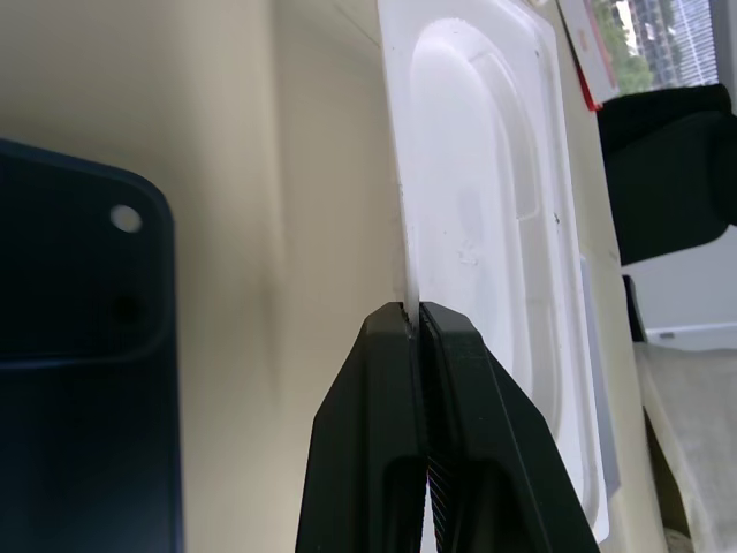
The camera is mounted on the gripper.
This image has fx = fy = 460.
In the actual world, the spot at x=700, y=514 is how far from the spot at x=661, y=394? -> Around 0.136 m
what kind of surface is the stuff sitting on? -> A plain beige tabletop.
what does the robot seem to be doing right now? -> It seems to be gripping a shallow plastic tray by its edge, maybe to lift or move it.
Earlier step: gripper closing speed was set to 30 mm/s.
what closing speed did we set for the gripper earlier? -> 30 mm/s
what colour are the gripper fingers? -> black
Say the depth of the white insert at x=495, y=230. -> Around 0.171 m
